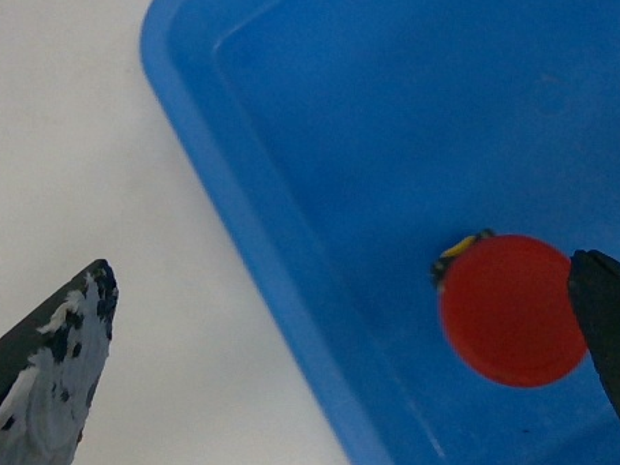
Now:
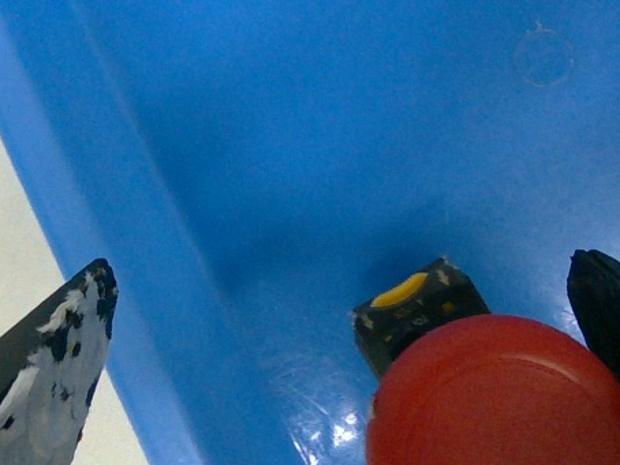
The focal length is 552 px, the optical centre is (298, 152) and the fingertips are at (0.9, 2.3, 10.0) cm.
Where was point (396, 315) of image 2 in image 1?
[457, 261]
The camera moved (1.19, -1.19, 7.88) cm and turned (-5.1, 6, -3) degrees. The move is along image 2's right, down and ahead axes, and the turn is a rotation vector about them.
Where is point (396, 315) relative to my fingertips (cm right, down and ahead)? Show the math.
Match in image 1: (457, 261)
Lens distortion: small
Corrected for the turn = (457, 261) rotated by (5.1, -6, 3) degrees = (390, 215)
Disparity in y = 215 - 315 = -100 px
Pixels from centre = 215 - 152 = 63 px
Depth = (focal length · move down - pixels from centre · move ahead) / disparity = (552 · (-1.19) - 63 · 7.88) / (-100) = (-656.88 - 496.44) / (-100) = -1153.32 / (-100) = 11.5 cm
Right of the camera = (x - centre x) · depth / focal length = (396 - 298) · 11.5 / 552 = 2.0 cm
Down from the camera = (y - centre y) · depth / focal length = (315 - 152) · 11.5 / 552 = 3.4 cm
Offset = (right, down, depth) - fingertips = (2.0, 3.4, 11.5) - (0.9, 2.3, 10.0) = (1.1, 1.1, 1.5) cm
Is that point where the fingertips would close? no
